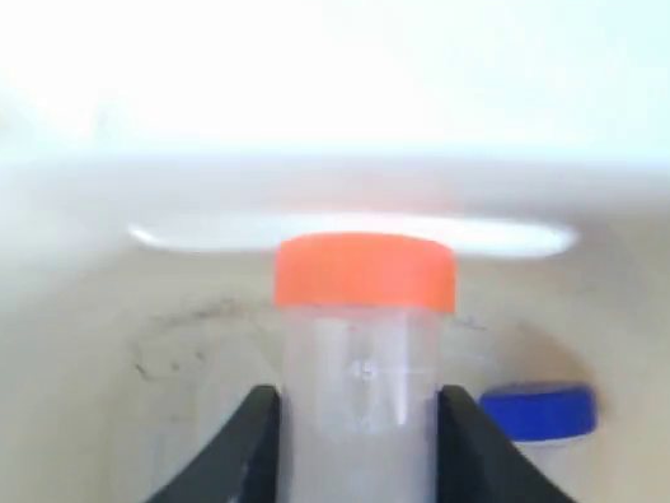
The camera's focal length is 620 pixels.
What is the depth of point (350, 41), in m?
0.239
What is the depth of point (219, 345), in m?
0.229
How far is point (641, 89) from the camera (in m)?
0.233
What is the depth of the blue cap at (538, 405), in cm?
21.4
